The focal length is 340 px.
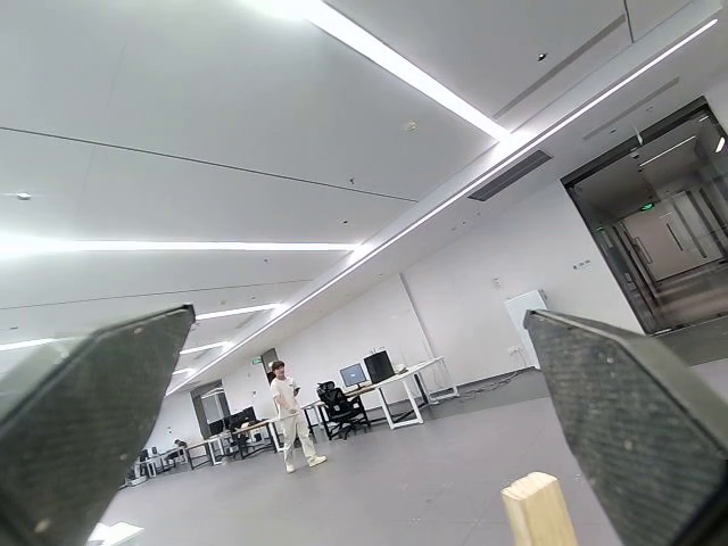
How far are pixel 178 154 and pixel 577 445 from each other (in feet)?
8.239

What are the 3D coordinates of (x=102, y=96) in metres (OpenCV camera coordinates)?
(-1.236, -0.939, 1.634)

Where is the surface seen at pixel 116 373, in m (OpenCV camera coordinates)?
(-0.046, 0.015, 0.065)

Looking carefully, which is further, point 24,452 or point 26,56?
point 26,56

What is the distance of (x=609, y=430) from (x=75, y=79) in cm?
219.8

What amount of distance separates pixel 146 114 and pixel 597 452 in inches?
91.08

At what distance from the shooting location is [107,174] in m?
2.055

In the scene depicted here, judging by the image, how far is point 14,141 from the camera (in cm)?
165.1

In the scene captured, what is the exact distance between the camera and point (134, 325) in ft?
0.234

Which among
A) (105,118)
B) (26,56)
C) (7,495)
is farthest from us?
(105,118)

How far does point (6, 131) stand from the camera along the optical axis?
1.590m

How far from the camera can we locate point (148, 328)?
0.075m

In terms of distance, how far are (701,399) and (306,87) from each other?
7.727 ft

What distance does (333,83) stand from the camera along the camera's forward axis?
81.67 inches

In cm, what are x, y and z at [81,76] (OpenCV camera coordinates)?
(-125.7, -96.8, 152.2)

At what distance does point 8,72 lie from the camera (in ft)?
4.503

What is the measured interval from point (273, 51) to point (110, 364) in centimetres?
213.8

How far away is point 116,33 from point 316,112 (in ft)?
3.585

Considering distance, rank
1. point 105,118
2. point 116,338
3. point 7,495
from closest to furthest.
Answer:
point 7,495, point 116,338, point 105,118

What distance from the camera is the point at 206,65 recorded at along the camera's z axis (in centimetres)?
169.4

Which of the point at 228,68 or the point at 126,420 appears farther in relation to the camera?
the point at 228,68

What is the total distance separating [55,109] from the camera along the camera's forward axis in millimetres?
1603

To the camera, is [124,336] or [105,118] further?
[105,118]
